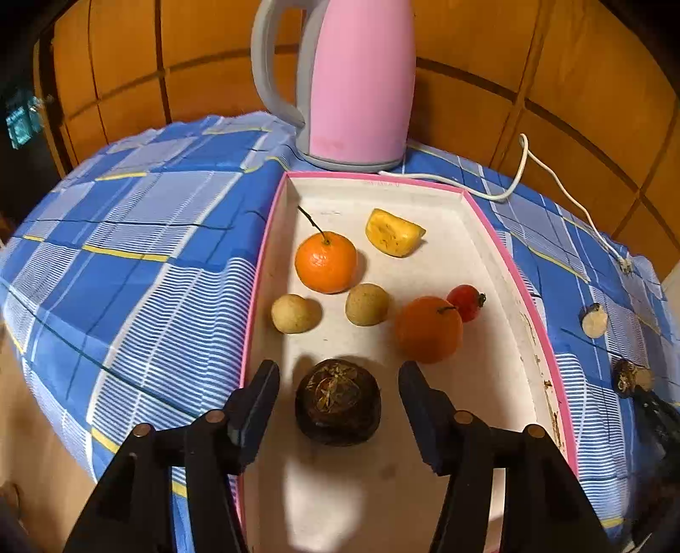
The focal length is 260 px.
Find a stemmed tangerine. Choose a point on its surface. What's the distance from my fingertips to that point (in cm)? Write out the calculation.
Where the fingertips would meet: at (336, 364), depth: about 13.1 cm
Stemmed tangerine: at (326, 263), depth: about 15.6 cm
Ahead = object depth - fingertip depth = 15.6 - 13.1 = 2.5 cm
Right of the fingertips: about -0.6 cm
Down from the fingertips: about -5.5 cm
Straight-line distance = sqrt(ahead^2 + right^2 + down^2) = sqrt(2.5^2 + (-0.6)^2 + (-5.5)^2) = 6.1 cm
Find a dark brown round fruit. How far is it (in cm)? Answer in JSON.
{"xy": [338, 402], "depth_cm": 10.9}
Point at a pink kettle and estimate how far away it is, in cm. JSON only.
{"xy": [357, 81], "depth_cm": 19.6}
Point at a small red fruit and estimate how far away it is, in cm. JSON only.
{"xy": [466, 301], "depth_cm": 15.7}
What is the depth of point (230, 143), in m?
0.334
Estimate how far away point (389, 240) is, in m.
0.191
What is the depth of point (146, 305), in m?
0.162
